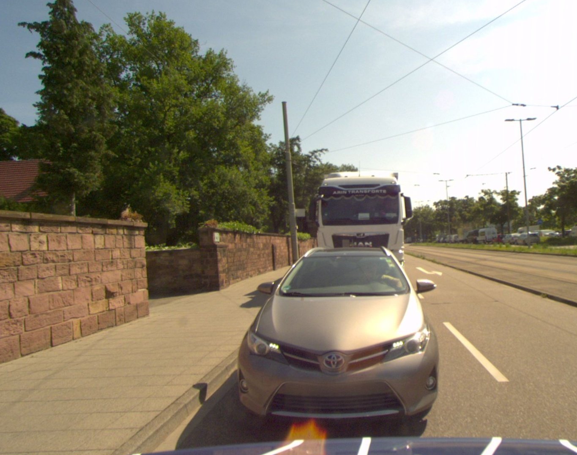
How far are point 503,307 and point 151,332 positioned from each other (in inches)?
294

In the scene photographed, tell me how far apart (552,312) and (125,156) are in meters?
27.1

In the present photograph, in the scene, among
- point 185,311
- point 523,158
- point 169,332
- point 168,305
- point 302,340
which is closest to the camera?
point 302,340

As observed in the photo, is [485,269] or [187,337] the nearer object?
[187,337]

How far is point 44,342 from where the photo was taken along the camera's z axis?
629 cm

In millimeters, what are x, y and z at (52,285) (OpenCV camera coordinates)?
(-3376, 886, 6584)

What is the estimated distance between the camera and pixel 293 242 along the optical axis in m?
25.0

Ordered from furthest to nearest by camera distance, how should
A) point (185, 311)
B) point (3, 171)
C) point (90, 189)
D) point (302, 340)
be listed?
point (3, 171) > point (90, 189) > point (185, 311) > point (302, 340)

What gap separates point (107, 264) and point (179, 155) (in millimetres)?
30749

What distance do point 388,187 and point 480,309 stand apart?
4.24 m

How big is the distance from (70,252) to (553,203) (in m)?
46.4

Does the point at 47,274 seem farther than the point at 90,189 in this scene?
No

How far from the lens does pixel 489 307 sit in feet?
26.8

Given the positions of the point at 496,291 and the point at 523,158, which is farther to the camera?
the point at 523,158

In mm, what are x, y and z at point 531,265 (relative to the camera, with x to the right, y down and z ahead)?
(11771, 1787, 16541)

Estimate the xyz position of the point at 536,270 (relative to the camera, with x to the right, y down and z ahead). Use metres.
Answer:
(10.32, 1.77, 14.16)

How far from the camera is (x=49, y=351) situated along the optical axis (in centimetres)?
637

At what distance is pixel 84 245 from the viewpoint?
23.8 feet

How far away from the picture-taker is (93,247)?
7.45 m

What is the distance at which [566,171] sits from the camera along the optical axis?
3919cm

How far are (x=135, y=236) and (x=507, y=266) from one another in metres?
16.1

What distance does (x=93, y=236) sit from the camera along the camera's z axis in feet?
24.6

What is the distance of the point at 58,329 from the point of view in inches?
259
